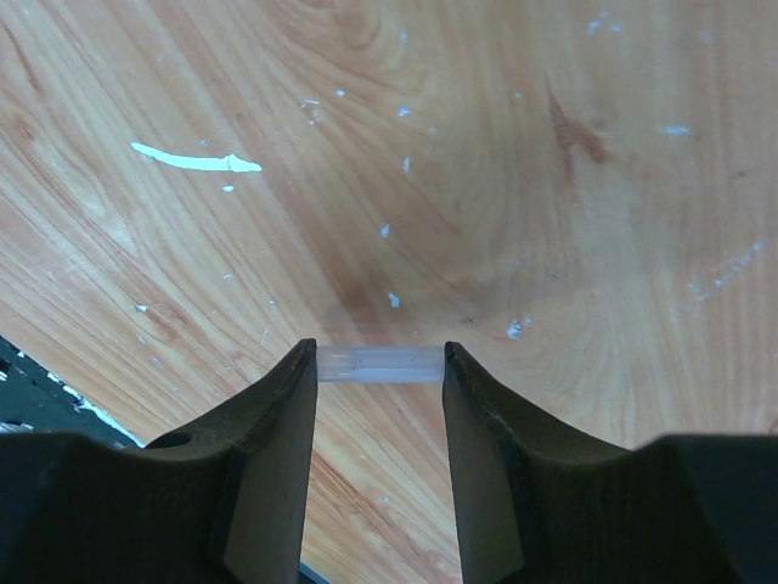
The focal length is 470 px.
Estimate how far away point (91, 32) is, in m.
0.108
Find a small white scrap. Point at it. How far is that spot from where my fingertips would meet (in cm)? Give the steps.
Where the fingertips would meet: pixel (365, 351), depth ≈ 14.9 cm
Small white scrap: pixel (195, 163), depth ≈ 12.7 cm
Forward = object depth − fingertip depth = 12.7 − 14.9 = -2.2 cm
Right of the fingertips ≈ -4.5 cm
Down from the fingertips ≈ -5.3 cm
Straight-line distance = √(forward² + right² + down²) = √((-2.2)² + (-4.5)² + (-5.3)²) = 7.3 cm
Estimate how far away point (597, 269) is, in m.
0.145
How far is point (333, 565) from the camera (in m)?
0.282
